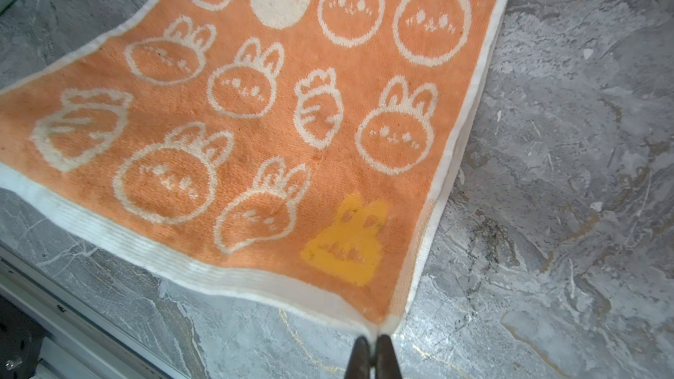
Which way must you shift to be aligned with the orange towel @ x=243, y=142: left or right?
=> left
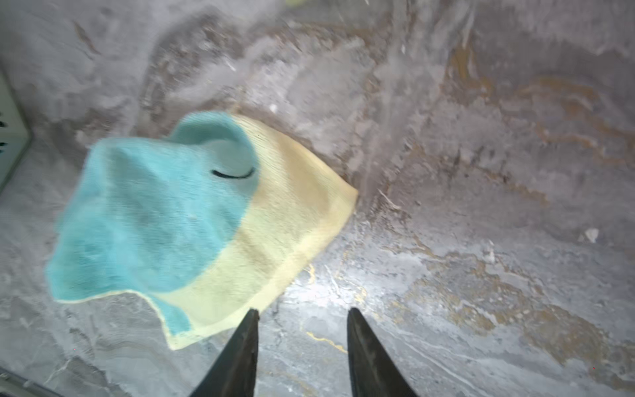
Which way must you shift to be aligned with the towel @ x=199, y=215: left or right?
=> left
